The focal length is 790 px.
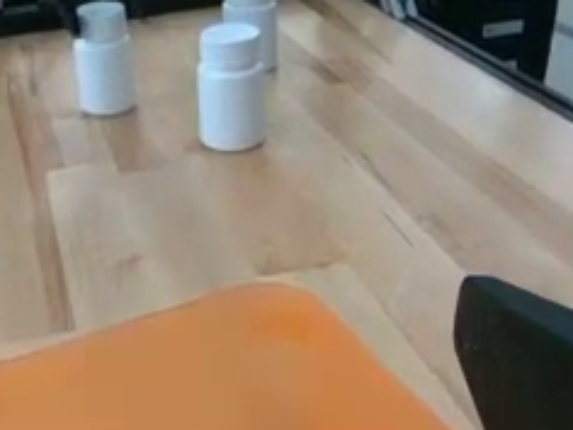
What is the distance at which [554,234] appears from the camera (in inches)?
16.36

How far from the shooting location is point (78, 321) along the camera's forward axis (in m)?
0.349

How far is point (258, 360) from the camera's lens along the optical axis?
0.964ft

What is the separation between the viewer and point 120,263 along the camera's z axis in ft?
1.276

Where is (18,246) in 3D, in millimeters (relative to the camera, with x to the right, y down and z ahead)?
(-141, 17, 399)

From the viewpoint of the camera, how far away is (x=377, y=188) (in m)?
0.452

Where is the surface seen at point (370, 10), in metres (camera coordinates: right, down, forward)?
(0.070, -0.179, 0.706)

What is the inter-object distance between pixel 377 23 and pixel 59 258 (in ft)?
1.288

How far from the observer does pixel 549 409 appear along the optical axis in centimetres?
9.5

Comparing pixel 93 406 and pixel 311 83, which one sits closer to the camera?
pixel 93 406

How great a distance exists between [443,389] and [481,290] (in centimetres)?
22.5

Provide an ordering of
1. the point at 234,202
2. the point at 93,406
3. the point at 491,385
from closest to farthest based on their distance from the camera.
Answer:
the point at 491,385 < the point at 93,406 < the point at 234,202

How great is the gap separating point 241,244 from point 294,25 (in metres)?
0.327

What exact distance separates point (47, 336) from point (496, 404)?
0.890 ft

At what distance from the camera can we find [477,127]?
20.28 inches

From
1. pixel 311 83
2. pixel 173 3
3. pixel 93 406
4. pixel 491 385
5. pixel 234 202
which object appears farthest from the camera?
pixel 173 3

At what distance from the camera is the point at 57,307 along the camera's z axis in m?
0.357

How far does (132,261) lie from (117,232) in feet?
0.092

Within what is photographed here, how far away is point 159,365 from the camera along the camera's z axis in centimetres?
28.7

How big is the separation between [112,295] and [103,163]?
13.1 cm

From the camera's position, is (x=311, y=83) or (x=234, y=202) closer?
(x=234, y=202)

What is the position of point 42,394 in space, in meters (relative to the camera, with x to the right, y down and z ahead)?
(-0.087, 0.065, 0.274)
